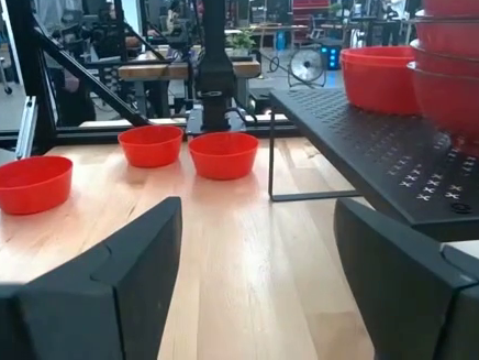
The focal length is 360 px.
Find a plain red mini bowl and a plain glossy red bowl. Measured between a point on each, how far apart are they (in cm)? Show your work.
Plain red mini bowl: at (14, 189), depth ≈ 48.7 cm
Plain glossy red bowl: at (158, 149), depth ≈ 65.3 cm
Offset in the image plane ≈ 18.1 cm
Depth offset = 65.3 − 48.7 = 16.6 cm
Total distance = √(offset in the image plane² + depth offset²) = √(18.1² + 16.6²) = 24.6 cm
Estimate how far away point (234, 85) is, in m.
0.739
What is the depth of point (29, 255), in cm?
41.9
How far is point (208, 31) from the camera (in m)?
0.667
